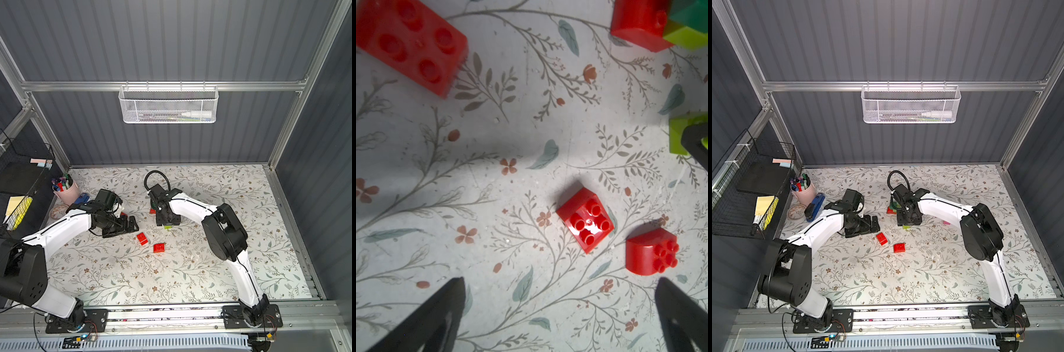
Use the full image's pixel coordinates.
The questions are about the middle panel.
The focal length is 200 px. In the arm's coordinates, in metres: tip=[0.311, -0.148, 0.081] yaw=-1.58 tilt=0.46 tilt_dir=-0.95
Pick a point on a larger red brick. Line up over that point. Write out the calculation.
Larger red brick: pixel (407, 45)
Spot straight below the gripper: (525, 226)
Error right in the image ~ -0.057 m
Error up in the image ~ 0.105 m
Image right, in the arm's axes = (cos(yaw), sin(yaw)) = (cos(-1.58), sin(-1.58)) = (-0.009, -1.000)
Image up, in the arm's axes = (-sin(yaw), cos(yaw)) = (1.000, -0.009)
Move = error right * image right + error up * image up = -0.057 * (-0.009, -1.000) + 0.105 * (1.000, -0.009) = (0.106, 0.056) m
New position = tip + move = (0.311, -0.148) + (0.106, 0.056) = (0.417, -0.092) m
Distance to move = sqrt(0.106**2 + 0.056**2) = 0.120 m
Lined up already (within 0.02 m)? 0.120 >= 0.02, so no
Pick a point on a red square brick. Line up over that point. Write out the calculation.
Red square brick: pixel (585, 224)
Spot straight below the gripper: (525, 226)
Error right in the image ~ 0.040 m
Error up in the image ~ 0.004 m
Image right, in the arm's axes = (cos(yaw), sin(yaw)) = (cos(-1.58), sin(-1.58)) = (-0.009, -1.000)
Image up, in the arm's axes = (-sin(yaw), cos(yaw)) = (1.000, -0.009)
Move = error right * image right + error up * image up = 0.040 * (-0.009, -1.000) + 0.004 * (1.000, -0.009) = (0.004, -0.040) m
New position = tip + move = (0.311, -0.148) + (0.004, -0.040) = (0.315, -0.188) m
Distance to move = sqrt(0.004**2 + (-0.040)**2) = 0.040 m
Lined up already (within 0.02 m)? 0.040 >= 0.02, so no
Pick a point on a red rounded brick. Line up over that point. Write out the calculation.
Red rounded brick: pixel (649, 253)
Spot straight below the gripper: (525, 226)
Error right in the image ~ 0.114 m
Error up in the image ~ -0.038 m
Image right, in the arm's axes = (cos(yaw), sin(yaw)) = (cos(-1.58), sin(-1.58)) = (-0.009, -1.000)
Image up, in the arm's axes = (-sin(yaw), cos(yaw)) = (1.000, -0.009)
Move = error right * image right + error up * image up = 0.114 * (-0.009, -1.000) + (-0.038) * (1.000, -0.009) = (-0.039, -0.114) m
New position = tip + move = (0.311, -0.148) + (-0.039, -0.114) = (0.272, -0.262) m
Distance to move = sqrt((-0.039)**2 + (-0.114)**2) = 0.120 m
Lined up already (within 0.02 m)? 0.120 >= 0.02, so no
